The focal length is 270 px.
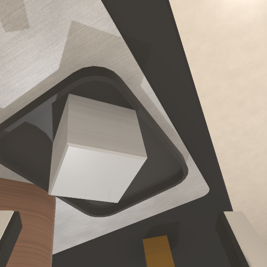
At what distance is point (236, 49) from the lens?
1186mm

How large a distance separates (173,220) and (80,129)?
0.638 ft

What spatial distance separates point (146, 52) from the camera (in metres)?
0.15

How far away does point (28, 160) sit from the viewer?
18.9 centimetres

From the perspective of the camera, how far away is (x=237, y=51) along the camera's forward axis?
1.19m

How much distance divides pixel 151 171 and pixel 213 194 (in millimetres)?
85

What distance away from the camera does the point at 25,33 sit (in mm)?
132

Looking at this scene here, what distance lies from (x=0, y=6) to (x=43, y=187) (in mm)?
128

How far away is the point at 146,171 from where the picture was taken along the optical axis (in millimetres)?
218

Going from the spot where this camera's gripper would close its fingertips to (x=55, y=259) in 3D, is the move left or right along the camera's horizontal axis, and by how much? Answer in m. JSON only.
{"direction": "left", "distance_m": 0.086}

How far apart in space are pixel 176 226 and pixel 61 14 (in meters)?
0.25

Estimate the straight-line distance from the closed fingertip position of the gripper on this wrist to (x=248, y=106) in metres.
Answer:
1.46

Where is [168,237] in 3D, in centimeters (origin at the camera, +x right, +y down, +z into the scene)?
(4.2, 12.4, 31.9)

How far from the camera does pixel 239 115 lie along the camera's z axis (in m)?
1.46

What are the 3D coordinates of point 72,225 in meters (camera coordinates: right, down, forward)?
(-0.061, 0.092, 0.265)

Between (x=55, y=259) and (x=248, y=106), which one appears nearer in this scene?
(x=55, y=259)

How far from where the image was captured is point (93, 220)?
0.868 feet

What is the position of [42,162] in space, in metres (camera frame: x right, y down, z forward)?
(-0.067, 0.021, 0.193)

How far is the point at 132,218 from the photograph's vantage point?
273 mm

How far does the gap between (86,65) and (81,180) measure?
2.53 inches

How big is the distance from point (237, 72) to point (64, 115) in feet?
4.15
